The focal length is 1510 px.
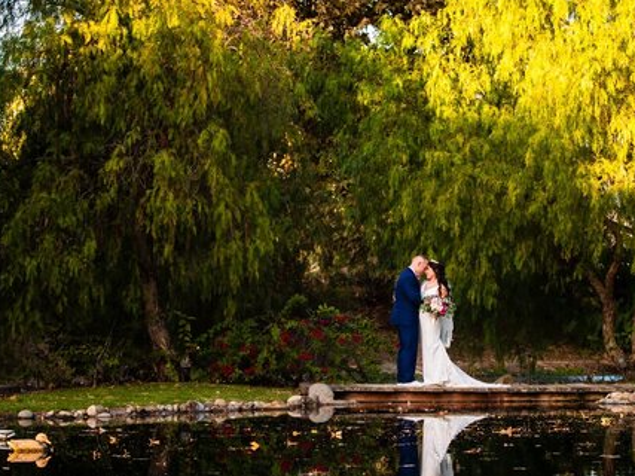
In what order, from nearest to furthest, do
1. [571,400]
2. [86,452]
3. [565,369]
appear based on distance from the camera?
[86,452]
[571,400]
[565,369]

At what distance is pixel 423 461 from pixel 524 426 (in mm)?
4667

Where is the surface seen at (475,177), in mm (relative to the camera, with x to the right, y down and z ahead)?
(2652, -1015, 25386)

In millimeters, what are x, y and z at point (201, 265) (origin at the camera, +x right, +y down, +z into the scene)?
(-1806, 430, 23783)

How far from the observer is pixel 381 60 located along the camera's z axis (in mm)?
29110

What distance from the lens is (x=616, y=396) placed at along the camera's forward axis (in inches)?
836

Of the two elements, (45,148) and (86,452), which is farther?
(45,148)

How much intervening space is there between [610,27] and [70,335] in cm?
1030

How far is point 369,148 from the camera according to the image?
2764 cm

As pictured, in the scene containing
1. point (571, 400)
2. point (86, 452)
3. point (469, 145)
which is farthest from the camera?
point (469, 145)

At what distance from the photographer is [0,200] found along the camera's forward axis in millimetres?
23853

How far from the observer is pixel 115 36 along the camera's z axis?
23983mm

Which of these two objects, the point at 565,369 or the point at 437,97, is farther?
the point at 565,369

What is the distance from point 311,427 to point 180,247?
7500 millimetres

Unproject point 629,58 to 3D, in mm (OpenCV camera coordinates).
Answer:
(5137, -2953, 24670)

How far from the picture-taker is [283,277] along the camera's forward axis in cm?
2711

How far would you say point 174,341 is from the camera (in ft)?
83.7

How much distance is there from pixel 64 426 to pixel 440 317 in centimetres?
679

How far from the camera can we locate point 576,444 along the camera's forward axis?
14340mm

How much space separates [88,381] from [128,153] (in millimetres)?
4134

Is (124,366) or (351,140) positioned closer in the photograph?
(124,366)

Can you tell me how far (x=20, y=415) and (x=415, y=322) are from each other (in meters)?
6.56

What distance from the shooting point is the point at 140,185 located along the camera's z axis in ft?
77.9
